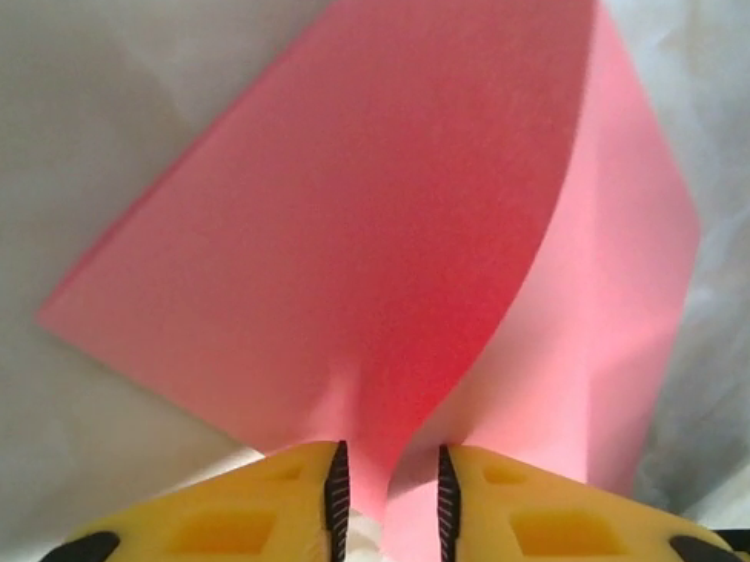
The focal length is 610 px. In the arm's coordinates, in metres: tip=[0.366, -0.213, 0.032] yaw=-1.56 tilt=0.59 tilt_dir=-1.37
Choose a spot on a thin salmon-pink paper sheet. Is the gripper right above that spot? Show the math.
Thin salmon-pink paper sheet: at (384, 238)
Where the gripper would land: (346, 422)
Gap right in the image ≈ 0.007 m
Gap up in the image ≈ 0.033 m
Image right, in the arm's axes = (cos(yaw), sin(yaw)) = (cos(-1.56), sin(-1.56)) = (0.011, -1.000)
Image up, in the arm's axes = (-sin(yaw), cos(yaw)) = (1.000, 0.011)
Move = gap right · image right + gap up · image up = 0.007 · (0.011, -1.000) + 0.033 · (1.000, 0.011) = (0.033, -0.007) m
New position = tip + move = (0.366, -0.213) + (0.033, -0.007) = (0.399, -0.220) m
Distance to move = √(0.033² + (-0.007)²) = 0.034 m
Lined up (within 0.02 m)? 0.034 ≥ 0.02, so no
